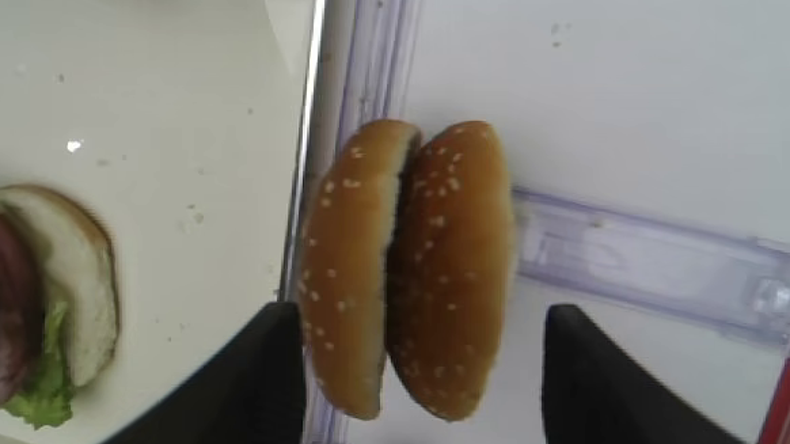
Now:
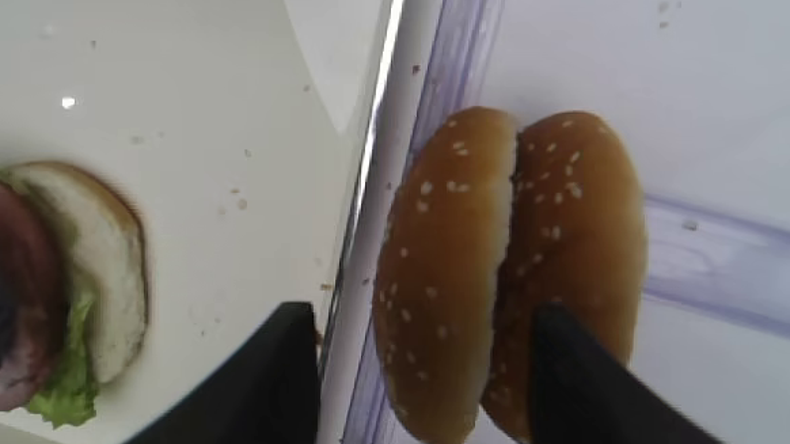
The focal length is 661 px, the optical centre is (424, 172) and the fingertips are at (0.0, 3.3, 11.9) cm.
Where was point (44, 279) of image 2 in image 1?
[21, 288]
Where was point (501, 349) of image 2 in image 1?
[404, 325]
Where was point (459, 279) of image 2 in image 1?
[352, 260]
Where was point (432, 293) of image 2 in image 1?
[332, 274]
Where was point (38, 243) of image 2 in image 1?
[16, 257]
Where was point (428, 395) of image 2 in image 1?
[335, 364]
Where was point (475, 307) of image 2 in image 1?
[366, 283]
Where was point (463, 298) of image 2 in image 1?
[356, 275]
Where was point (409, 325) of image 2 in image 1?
[317, 303]
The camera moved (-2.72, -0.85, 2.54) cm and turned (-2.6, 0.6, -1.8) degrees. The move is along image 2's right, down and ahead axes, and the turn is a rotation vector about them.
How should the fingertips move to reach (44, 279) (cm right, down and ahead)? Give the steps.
In image 1: (21, 288)
Lens distortion: small
Corrected for the turn = (21, 288) rotated by (2.6, -0.6, 1.8) degrees = (11, 245)
Shift in y = 245 - 279 = -34 px
Pixels from centre = 245 - 172 = 73 px
Depth = (focal length · move down - pixels from centre · move ahead) / shift = (661 · (-0.85) - 73 · 2.54) / (-34) = (-561.85 - 185.42) / (-34) = -747.27 / (-34) = 22.0 cm
Right of the camera ≈ -12.5 cm
Down from the camera ≈ 3.5 cm
From the fingertips = (right, down, depth) - fingertips = (-12.5, 3.5, 22.0) - (0.0, 3.3, 11.9) = (-12.5, 0.2, 10.1) cm
Would the fingertips close on that exact spot? no
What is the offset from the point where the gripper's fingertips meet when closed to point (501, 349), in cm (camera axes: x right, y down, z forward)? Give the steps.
In image 1: (404, 325)
Lens distortion: small
Corrected for the turn = (404, 325) rotated by (2.6, -0.6, 1.8) degrees = (393, 293)
Shift in x = 393 - 501 = -108 px
Pixels from centre = 393 - 424 = -31 px
Depth = (focal length · move right - pixels from centre · move ahead) / shift = (661 · (-2.72) - (-31) · 2.54) / (-108) = (-1797.92 - (-78.74)) / (-108) = -1719.18 / (-108) = 15.9 cm
Right of the camera = (x - centre x) · depth / focal length = (501 - 424) · 15.9 / 661 = 1.9 cm
Down from the camera = (y - centre y) · depth / focal length = (349 - 172) · 15.9 / 661 = 4.3 cm
From the fingertips = (right, down, depth) - fingertips = (1.9, 4.3, 15.9) - (0.0, 3.3, 11.9) = (1.9, 1.0, 4.0) cm
Would the fingertips close on that exact spot? no
